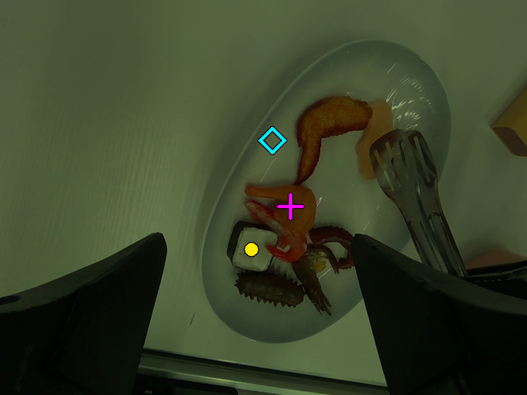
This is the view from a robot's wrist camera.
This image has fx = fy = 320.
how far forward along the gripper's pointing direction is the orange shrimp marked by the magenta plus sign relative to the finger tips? 11.2cm.
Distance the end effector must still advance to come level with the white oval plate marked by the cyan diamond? 15.7cm.
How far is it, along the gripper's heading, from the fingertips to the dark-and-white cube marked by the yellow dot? 7.8cm.
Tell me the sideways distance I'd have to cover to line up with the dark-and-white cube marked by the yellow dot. Left by 1.1cm.
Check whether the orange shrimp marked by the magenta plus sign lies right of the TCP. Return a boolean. True
